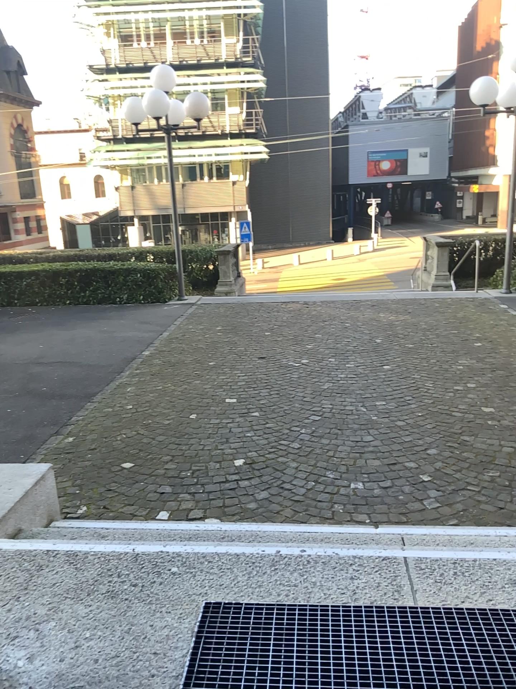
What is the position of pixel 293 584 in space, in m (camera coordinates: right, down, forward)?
(0.14, 0.97, 2.25)

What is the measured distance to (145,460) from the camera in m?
4.31

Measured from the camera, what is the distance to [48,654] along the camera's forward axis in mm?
1955

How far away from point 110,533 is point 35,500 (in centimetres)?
68

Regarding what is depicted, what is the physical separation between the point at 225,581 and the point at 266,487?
1.57 metres

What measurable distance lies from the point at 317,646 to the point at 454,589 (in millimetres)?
608

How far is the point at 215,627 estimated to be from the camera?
2.02 m

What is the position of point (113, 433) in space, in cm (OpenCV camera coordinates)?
(-122, 81, 482)

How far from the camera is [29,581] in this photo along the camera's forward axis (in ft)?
7.68

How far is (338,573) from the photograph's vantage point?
231 cm

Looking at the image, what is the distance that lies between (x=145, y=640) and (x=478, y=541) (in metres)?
1.47

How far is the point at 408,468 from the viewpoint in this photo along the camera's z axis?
13.2ft

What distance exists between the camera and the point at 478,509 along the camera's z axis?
11.2ft

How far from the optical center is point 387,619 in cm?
202

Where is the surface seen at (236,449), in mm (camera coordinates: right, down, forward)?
(-159, 876, 4445)

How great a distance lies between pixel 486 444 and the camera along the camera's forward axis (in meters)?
4.32
